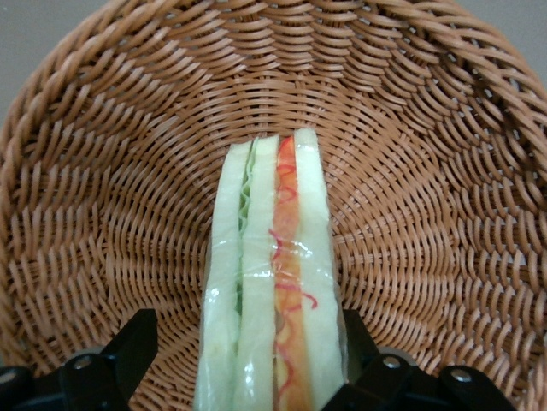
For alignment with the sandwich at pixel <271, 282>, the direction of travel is right.
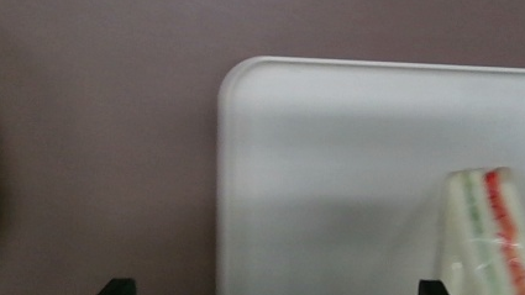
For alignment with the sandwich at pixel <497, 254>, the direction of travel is right.
